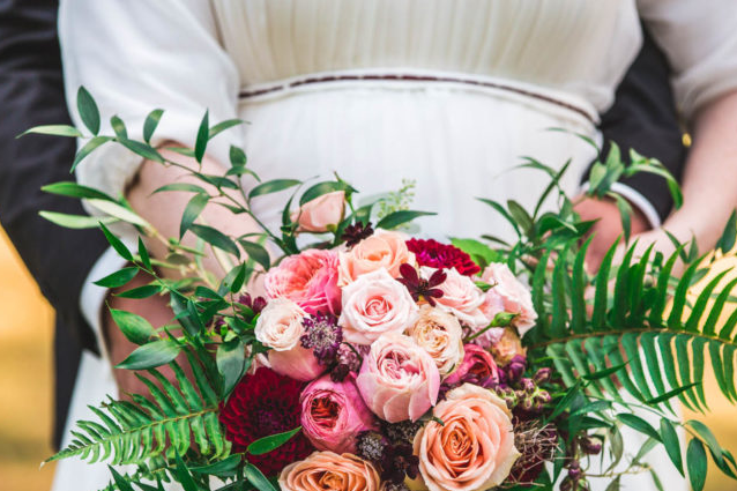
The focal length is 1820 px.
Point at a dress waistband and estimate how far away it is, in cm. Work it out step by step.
Position in the image: (423, 81)
Edges: (242, 88), (597, 112)
Size in the image = √((597 − 242)² + (112 − 88)²) = 356 px
Real size ≈ 32.2 cm
Distance = focal length × real size / size in the image = 1820 × 32.2 / 356 = 164.6 cm
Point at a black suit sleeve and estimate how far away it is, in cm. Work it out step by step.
Position in the image: (647, 124)
Edges: (645, 34), (661, 215)
Size in the image = √((661 − 645)² + (215 − 34)²) = 182 px
Real size ≈ 17.8 cm
Distance = focal length × real size / size in the image = 1820 × 17.8 / 182 = 178.0 cm
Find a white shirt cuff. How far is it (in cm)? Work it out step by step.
Position in the image: (98, 295)
Edges: (103, 356), (108, 248)
Size in the image = √((108 − 103)² + (356 − 248)²) = 108 px
Real size ≈ 9.7 cm
Distance = focal length × real size / size in the image = 1820 × 9.7 / 108 = 163.5 cm
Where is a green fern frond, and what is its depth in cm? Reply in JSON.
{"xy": [677, 335], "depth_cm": 140.9}
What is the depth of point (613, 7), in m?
1.652
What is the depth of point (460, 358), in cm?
136.1
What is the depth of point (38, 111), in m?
1.670
